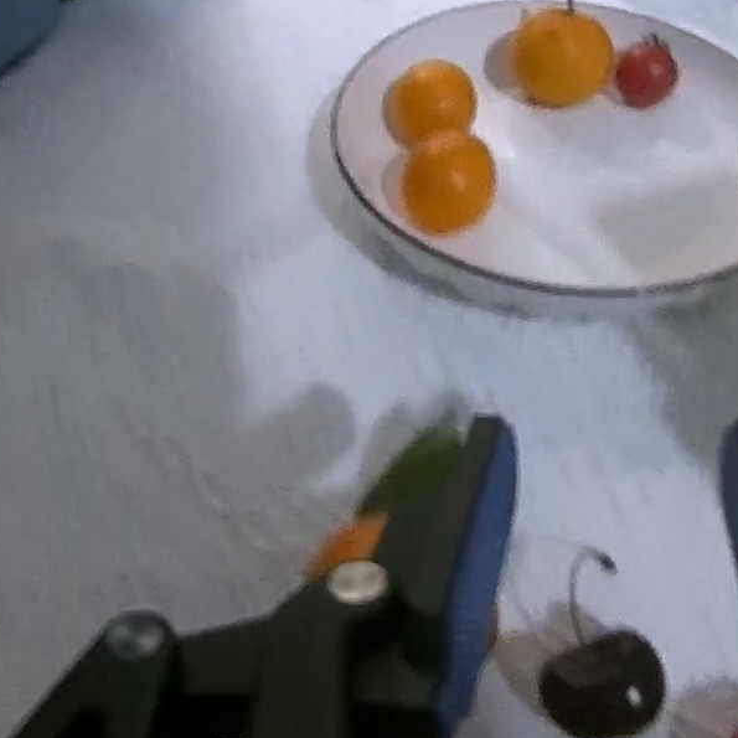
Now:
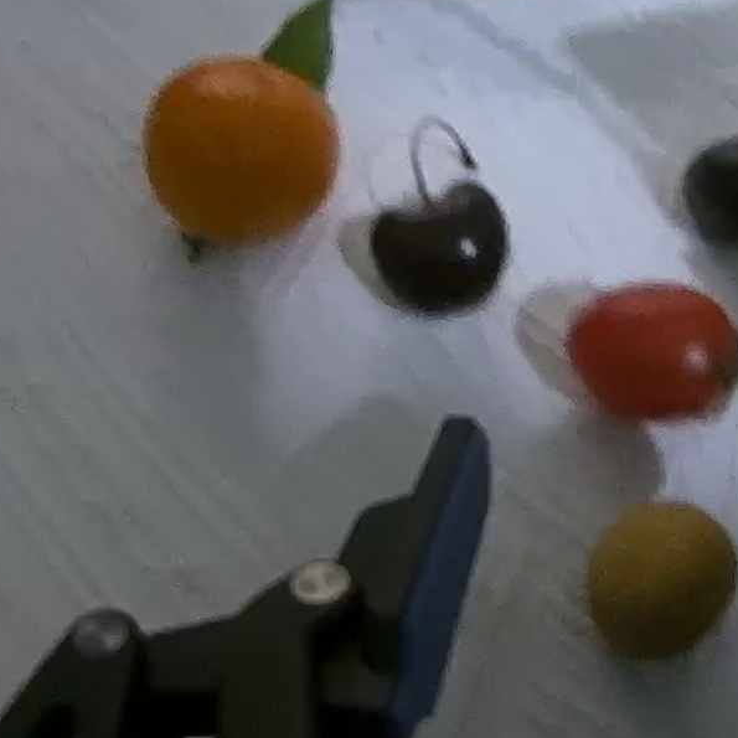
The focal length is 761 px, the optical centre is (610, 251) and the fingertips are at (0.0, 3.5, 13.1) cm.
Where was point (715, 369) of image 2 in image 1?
out of view
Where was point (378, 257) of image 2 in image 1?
[545, 695]
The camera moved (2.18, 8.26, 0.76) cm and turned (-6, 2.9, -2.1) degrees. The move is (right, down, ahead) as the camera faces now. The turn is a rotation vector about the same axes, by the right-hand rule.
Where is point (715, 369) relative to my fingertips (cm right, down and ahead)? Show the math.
Match in image 1: out of view, so can't triangulate
Depth ≈ 13.8 cm
Right of the camera = (x - centre x) × depth / focal length = (715 - 610) × 13.8 / 761 = 1.9 cm
Down from the camera = (y - centre y) × depth / focal length = (369 - 251) × 13.8 / 761 = 2.1 cm
From the fingertips = (right, down, depth) - fingertips = (1.9, 2.1, 13.8) - (0.0, 3.5, 13.1) = (1.9, -1.4, 0.7) cm
Would closing now pinch that exact spot? maybe
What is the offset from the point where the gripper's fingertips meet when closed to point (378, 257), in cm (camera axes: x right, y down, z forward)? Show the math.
Match in image 1: (545, 695)
Lens distortion: too large to triangulate
Depth ≈ 14.4 cm
Right of the camera = (x - centre x) × depth / focal length = (378 - 610) × 14.4 / 761 = -4.4 cm
Down from the camera = (y - centre y) × depth / focal length = (257 - 251) × 14.4 / 761 = 0.1 cm
From the fingertips = (right, down, depth) - fingertips = (-4.4, 0.1, 14.4) - (0.0, 3.5, 13.1) = (-4.4, -3.4, 1.3) cm
Would closing now pinch that exact spot? no
